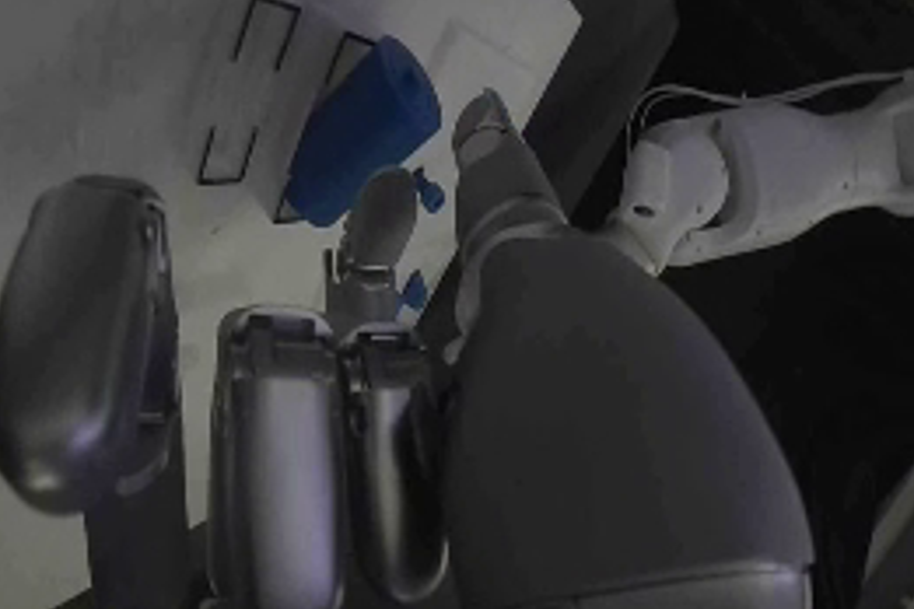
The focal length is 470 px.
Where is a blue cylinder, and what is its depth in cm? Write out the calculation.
Position in the image: (383, 110)
Edges: (291, 202), (422, 71)
Apparent size = sqrt((422 - 291)^2 + (202 - 71)^2) = 185 px
True size ≈ 6.4 cm
Distance from the camera = focal length * true size / apparent size = 470 * 6.4 / 185 = 16.3 cm
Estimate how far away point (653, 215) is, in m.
0.366
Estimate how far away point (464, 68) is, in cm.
24.2
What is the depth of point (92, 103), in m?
0.111
